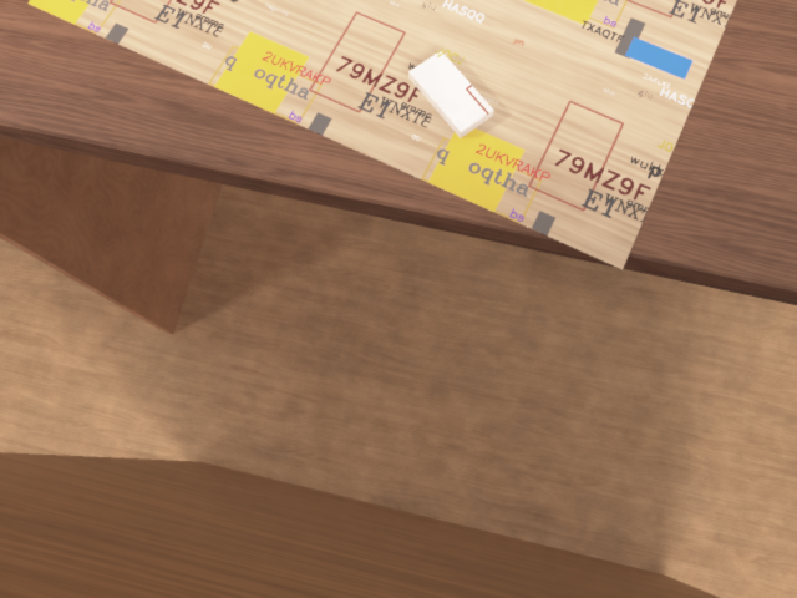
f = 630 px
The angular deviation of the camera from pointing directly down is 15°.
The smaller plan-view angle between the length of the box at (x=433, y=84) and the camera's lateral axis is 53°.
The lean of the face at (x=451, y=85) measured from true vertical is 90°.
